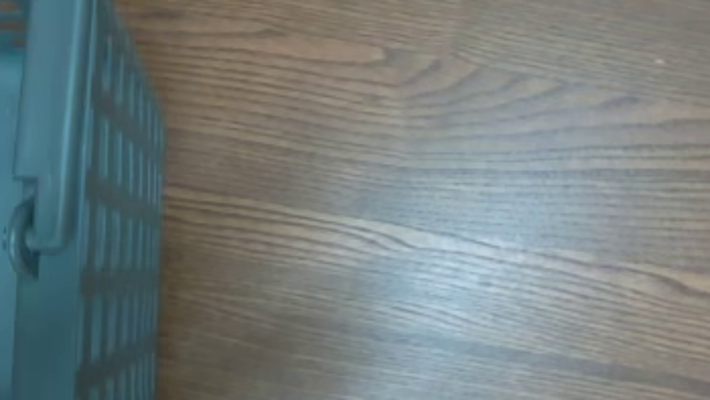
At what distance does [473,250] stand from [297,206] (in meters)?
0.126

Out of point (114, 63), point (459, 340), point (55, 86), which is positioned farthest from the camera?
point (459, 340)

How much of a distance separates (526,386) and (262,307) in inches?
7.46

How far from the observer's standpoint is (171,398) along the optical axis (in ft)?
1.442

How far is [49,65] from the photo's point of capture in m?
0.175

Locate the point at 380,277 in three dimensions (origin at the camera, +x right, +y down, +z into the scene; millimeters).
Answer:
(18, 53, 454)

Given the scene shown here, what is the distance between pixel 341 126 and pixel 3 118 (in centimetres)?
22.9

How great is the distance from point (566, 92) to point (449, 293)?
0.550 ft

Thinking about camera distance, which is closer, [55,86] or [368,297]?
[55,86]

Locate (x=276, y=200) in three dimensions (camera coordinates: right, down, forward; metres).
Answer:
(-0.054, 0.000, 0.456)

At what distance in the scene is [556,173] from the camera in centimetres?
46.6

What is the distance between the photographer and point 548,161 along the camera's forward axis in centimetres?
46.7

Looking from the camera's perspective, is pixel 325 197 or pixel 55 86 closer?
pixel 55 86

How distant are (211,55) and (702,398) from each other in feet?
1.380

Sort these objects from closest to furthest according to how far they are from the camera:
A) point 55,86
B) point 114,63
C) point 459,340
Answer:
point 55,86 → point 114,63 → point 459,340

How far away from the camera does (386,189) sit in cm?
46.0

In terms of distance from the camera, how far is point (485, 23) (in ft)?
1.561

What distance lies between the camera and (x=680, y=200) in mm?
467

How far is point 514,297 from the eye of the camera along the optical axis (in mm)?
456

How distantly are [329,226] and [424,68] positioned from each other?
0.431 feet

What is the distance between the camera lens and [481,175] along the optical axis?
1.521 feet

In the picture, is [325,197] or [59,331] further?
[325,197]

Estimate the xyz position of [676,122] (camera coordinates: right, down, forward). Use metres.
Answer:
(0.233, -0.056, 0.474)
